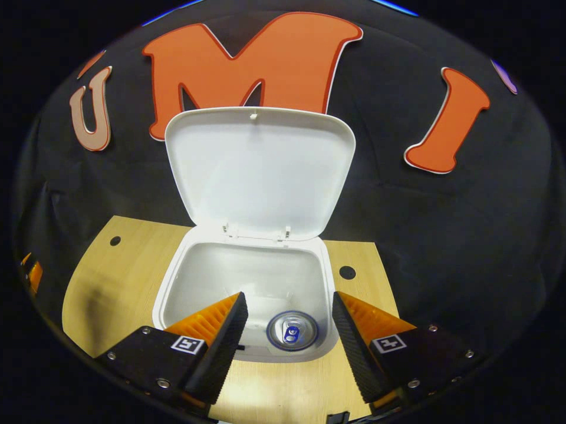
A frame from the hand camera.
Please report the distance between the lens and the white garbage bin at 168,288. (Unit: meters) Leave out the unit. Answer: 0.174
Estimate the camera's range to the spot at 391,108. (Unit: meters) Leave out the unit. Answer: 0.225
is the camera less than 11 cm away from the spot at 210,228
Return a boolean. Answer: false
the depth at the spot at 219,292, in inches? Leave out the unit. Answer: 13.6
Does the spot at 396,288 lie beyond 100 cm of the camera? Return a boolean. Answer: false
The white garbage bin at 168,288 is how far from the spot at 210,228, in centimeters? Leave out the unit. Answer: 11.8
